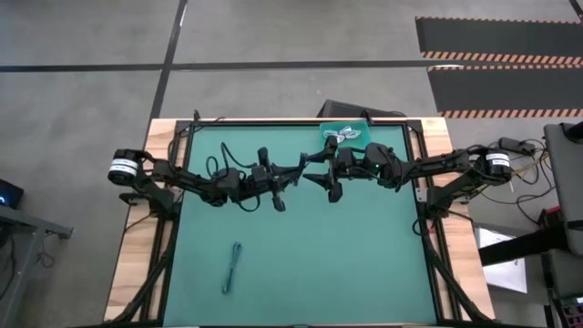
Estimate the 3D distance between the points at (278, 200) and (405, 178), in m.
0.350
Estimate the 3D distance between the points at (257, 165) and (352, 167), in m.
0.244
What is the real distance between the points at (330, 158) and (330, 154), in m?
0.011
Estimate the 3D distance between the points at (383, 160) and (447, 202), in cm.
32.6
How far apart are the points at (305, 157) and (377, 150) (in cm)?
18.8
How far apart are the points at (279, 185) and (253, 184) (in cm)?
7.3
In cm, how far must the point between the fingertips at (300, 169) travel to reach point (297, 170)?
1.0
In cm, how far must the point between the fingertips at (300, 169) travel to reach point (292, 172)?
2.3
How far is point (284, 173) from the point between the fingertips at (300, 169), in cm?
4.6
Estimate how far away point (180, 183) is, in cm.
73.6
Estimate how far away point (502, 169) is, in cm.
67.8
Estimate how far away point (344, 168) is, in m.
0.749
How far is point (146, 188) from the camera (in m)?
0.783
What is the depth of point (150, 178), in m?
0.693
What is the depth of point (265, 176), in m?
0.753
